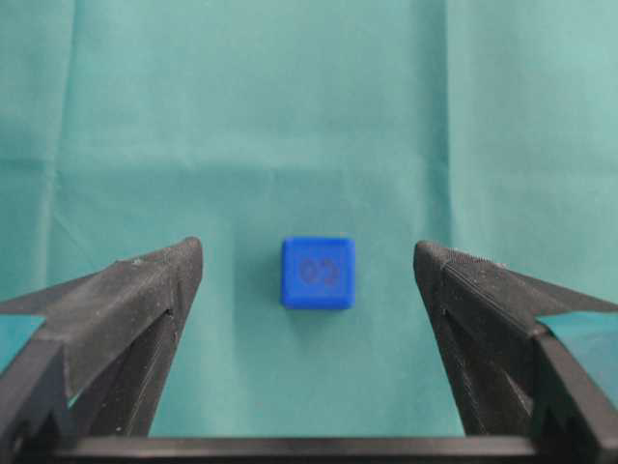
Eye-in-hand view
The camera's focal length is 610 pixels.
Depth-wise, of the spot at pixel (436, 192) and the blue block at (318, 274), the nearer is the blue block at (318, 274).
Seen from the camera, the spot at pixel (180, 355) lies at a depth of 36.1 cm.
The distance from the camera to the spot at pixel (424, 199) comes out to 37.9 cm.
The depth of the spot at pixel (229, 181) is 37.9 cm.
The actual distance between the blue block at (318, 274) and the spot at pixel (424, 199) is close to 9.7 cm.
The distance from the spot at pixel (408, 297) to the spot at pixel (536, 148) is 12.4 cm.
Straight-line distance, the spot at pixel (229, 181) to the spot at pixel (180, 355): 10.8 cm.
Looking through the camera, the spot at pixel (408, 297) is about 36.9 cm away.
